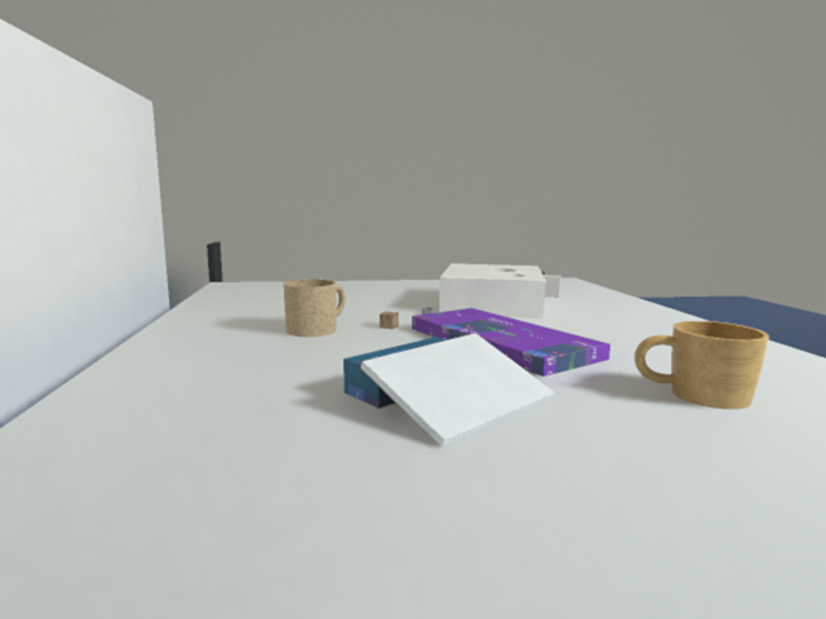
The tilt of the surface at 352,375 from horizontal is 90°.
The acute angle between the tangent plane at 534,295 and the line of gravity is 0°.
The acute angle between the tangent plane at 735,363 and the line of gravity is 3°.
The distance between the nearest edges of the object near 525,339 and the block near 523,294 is 0.036 m.
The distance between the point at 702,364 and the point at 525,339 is 0.200 m.
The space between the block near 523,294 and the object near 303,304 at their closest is 0.161 m.
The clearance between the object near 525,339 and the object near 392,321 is 0.024 m.
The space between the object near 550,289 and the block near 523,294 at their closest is 0.012 m.
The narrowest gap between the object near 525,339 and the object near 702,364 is 0.079 m.
